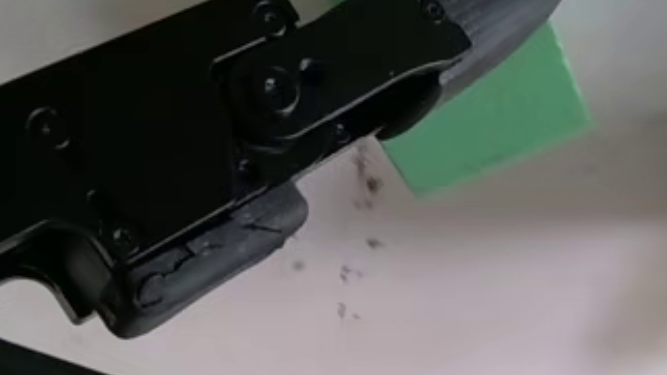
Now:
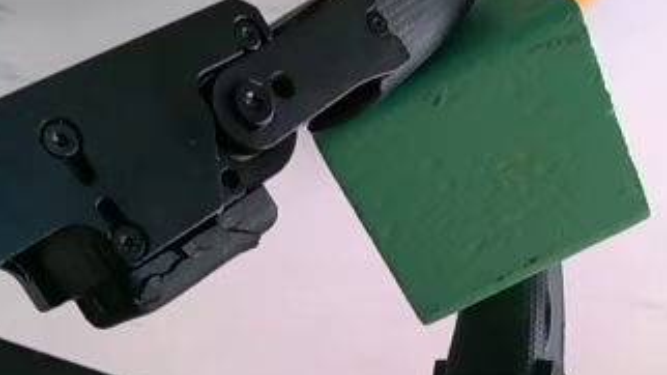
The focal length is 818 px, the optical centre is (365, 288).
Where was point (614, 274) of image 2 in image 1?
out of view
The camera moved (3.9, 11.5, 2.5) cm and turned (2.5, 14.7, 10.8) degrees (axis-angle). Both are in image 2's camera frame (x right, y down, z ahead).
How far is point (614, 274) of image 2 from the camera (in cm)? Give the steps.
Match in image 1: out of view, so can't triangulate
Depth: about 54.0 cm
